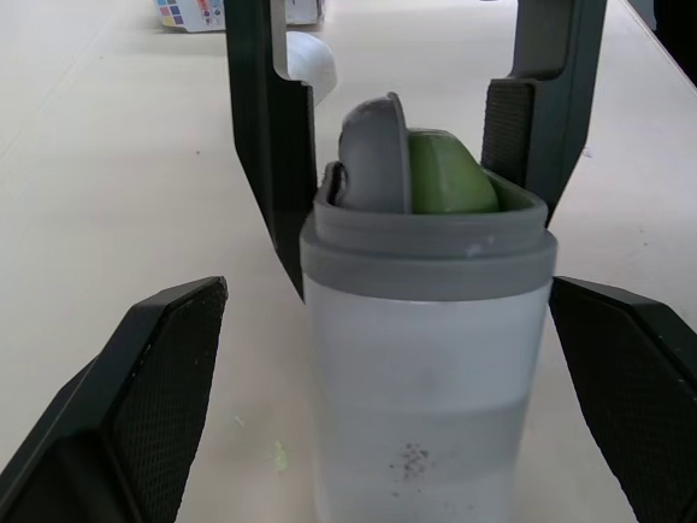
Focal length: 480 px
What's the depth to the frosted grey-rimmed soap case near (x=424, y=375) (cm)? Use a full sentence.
The frosted grey-rimmed soap case near (x=424, y=375) is at a depth of 7.8cm.

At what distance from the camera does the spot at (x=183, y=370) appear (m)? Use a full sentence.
Relative to the camera, the spot at (x=183, y=370) sits at a depth of 0.076m.

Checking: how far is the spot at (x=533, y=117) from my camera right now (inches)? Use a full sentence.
The camera sees the spot at (x=533, y=117) at a depth of 3.6in.

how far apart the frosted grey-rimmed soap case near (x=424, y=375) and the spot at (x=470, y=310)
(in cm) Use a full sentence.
As the crow flies, the frosted grey-rimmed soap case near (x=424, y=375) to the spot at (x=470, y=310) is 1.4cm.

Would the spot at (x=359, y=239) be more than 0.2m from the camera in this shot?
Nope

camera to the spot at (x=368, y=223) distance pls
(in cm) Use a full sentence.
From where the picture was taken, the spot at (x=368, y=223) is about 7.3cm away.

